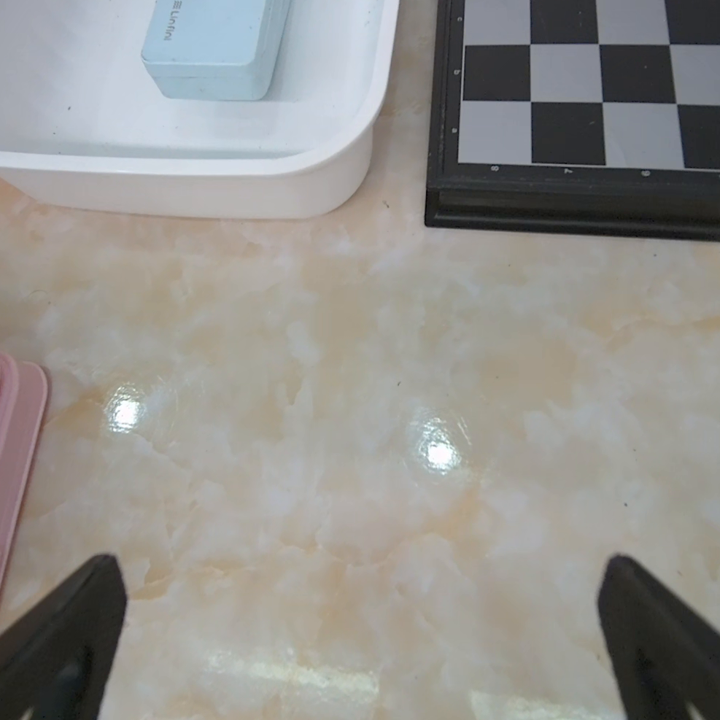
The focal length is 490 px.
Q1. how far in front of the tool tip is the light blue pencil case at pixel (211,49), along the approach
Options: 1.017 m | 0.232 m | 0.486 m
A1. 0.232 m

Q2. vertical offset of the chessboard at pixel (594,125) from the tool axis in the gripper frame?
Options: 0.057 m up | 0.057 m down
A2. 0.057 m up

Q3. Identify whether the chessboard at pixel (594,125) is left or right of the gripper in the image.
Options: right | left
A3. right

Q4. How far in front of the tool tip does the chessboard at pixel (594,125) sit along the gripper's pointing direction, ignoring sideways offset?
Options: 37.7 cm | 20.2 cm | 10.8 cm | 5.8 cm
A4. 20.2 cm

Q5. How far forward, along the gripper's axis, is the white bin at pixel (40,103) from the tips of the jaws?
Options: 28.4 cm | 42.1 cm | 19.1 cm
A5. 28.4 cm

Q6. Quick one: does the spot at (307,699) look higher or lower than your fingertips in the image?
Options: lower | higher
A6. lower

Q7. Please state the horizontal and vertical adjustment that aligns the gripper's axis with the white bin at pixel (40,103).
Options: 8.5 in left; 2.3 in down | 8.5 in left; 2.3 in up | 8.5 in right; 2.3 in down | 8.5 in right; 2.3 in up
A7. 8.5 in left; 2.3 in up

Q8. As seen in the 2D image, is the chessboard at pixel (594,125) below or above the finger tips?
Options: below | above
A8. above

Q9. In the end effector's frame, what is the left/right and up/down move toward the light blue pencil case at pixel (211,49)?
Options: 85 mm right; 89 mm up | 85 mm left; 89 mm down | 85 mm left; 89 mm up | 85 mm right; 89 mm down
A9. 85 mm left; 89 mm up

